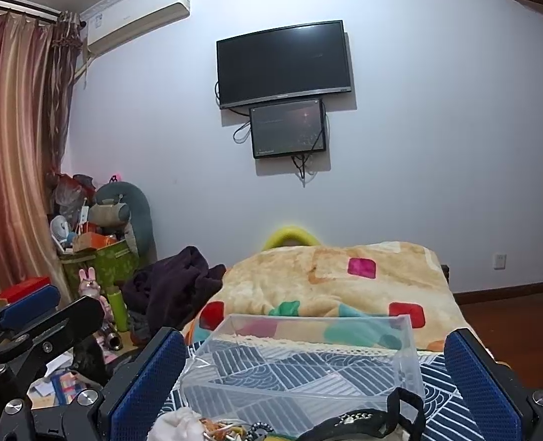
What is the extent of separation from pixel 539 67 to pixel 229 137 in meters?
2.028

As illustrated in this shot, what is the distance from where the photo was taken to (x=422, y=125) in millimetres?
1495

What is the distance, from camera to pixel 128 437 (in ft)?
0.214

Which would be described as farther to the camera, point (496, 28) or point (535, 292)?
point (535, 292)

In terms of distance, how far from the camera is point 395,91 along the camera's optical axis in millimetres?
1498

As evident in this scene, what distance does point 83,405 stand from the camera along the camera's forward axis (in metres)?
0.063

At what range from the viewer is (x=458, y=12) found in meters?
1.298

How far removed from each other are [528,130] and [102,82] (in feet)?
9.487

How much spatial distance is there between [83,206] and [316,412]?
6.742 ft

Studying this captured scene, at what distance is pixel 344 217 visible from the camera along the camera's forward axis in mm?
1689

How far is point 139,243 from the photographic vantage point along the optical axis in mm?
1803

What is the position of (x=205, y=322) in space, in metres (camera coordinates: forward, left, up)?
(0.829, 0.194, -0.284)

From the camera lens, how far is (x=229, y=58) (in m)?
1.604

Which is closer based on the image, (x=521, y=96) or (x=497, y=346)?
(x=497, y=346)

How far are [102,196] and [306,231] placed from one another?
1407 mm

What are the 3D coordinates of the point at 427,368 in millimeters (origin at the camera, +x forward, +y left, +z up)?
(331, -200, -191)

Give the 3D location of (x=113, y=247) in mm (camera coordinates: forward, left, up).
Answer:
(1662, 946, -138)

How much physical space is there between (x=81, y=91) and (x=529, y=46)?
3.175m

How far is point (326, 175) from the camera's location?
5.480ft

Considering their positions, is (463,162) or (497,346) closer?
(497,346)

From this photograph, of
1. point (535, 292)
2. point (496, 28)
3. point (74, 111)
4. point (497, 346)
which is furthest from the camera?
point (74, 111)

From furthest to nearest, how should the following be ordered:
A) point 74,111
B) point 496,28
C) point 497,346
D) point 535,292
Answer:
point 74,111 → point 535,292 → point 496,28 → point 497,346

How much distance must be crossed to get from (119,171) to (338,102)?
4.924 ft
